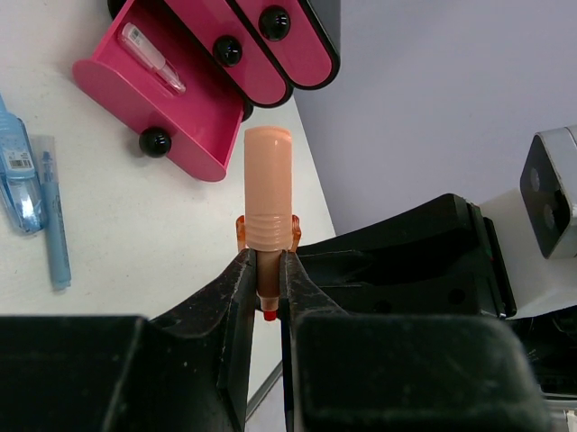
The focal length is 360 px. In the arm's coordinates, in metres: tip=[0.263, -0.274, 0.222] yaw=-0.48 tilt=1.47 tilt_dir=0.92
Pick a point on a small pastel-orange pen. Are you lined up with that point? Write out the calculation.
Small pastel-orange pen: pixel (271, 229)
Spot straight below the gripper: (27, 314)
Gap right in the picture ≈ -0.011 m, ignoring height (the point only appears right of the landing spot because of the viewpoint)
Gap up in the picture ≈ 0.008 m
Picture right, in the arm's axes = (cos(yaw), sin(yaw)) = (cos(-0.48), sin(-0.48)) = (0.887, -0.462)
Picture up, in the arm's axes = (-sin(yaw), cos(yaw)) = (0.462, 0.887)
Move = gap right · picture right + gap up · picture up = -0.011 · (0.887, -0.462) + 0.008 · (0.462, 0.887) = (-0.006, 0.012) m
New position = tip + move = (0.263, -0.274) + (-0.006, 0.012) = (0.257, -0.262) m
Distance to move = √((-0.006)² + 0.012²) = 0.013 m
Lined up (within 0.02 m)? 0.013 < 0.02, so yes
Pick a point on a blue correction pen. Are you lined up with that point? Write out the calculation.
Blue correction pen: pixel (42, 144)
Spot straight below the gripper: (27, 314)
Gap right in the picture ≈ -0.035 m, ignoring height (the point only appears right of the landing spot because of the viewpoint)
Gap up in the picture ≈ 0.123 m
Picture right, in the arm's axes = (cos(yaw), sin(yaw)) = (cos(-0.48), sin(-0.48)) = (0.887, -0.462)
Picture up, in the arm's axes = (-sin(yaw), cos(yaw)) = (0.462, 0.887)
Move = gap right · picture right + gap up · picture up = -0.035 · (0.887, -0.462) + 0.123 · (0.462, 0.887) = (0.026, 0.125) m
New position = tip + move = (0.263, -0.274) + (0.026, 0.125) = (0.289, -0.149) m
Distance to move = √(0.026² + 0.125²) = 0.128 m
Lined up (within 0.02 m)? 0.128 ≥ 0.02, so no
